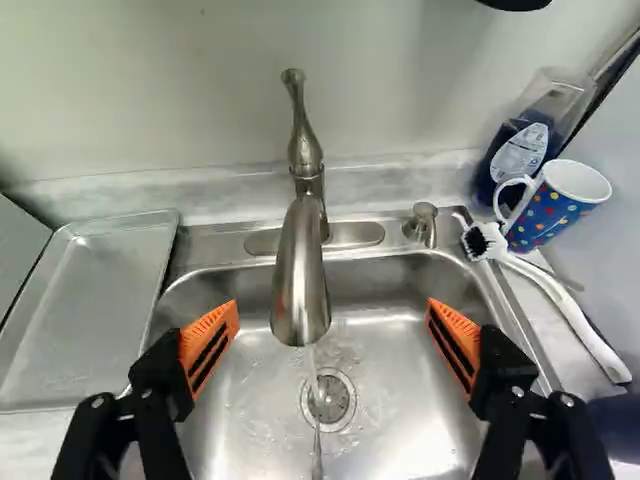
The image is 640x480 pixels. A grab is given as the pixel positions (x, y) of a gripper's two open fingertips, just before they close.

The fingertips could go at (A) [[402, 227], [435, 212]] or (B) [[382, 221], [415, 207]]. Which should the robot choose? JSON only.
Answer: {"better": "A", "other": "slips"}

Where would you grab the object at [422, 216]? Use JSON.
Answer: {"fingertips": [[401, 218], [443, 229]]}

